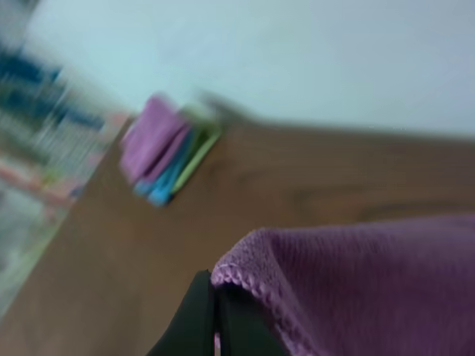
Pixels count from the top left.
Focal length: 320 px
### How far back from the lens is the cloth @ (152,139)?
56.9 centimeters.

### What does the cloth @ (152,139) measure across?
15.0 centimeters.

